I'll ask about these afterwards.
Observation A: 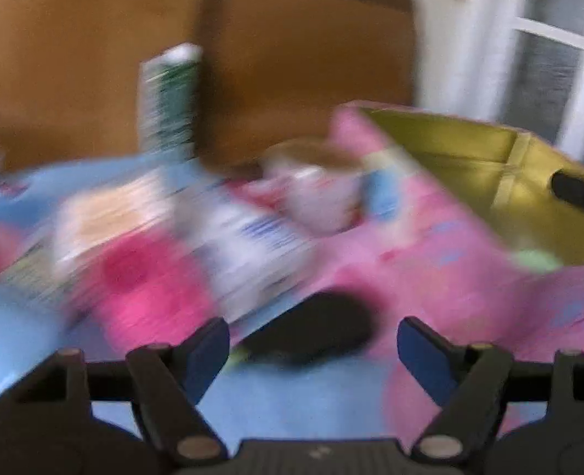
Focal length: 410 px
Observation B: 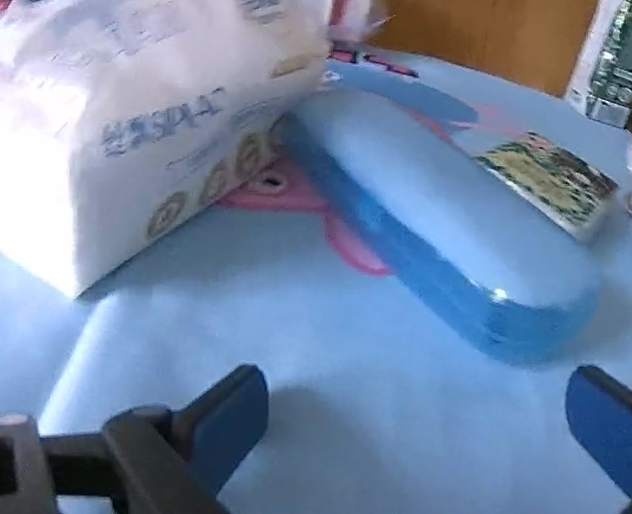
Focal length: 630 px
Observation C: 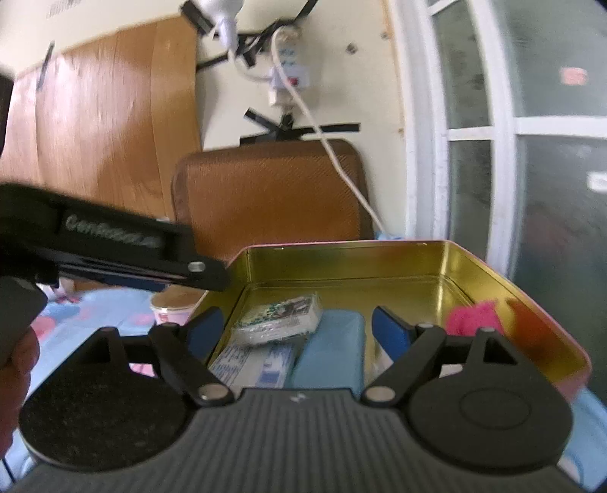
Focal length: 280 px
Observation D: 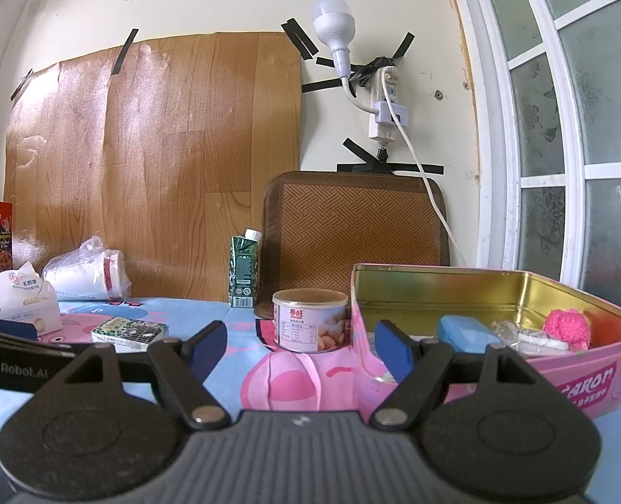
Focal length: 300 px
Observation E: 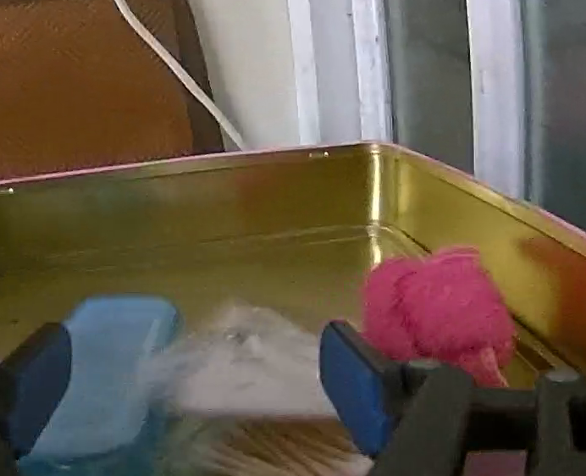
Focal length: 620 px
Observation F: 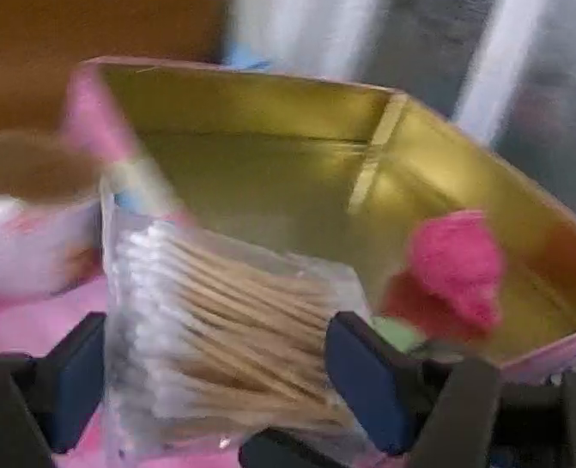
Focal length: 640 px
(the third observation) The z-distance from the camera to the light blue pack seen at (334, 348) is 8.2 in.
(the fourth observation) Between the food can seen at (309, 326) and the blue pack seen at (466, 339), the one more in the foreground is the blue pack.
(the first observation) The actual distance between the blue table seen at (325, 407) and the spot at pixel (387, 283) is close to 4.5 in.
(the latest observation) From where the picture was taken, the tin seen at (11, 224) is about 10.9 in away.
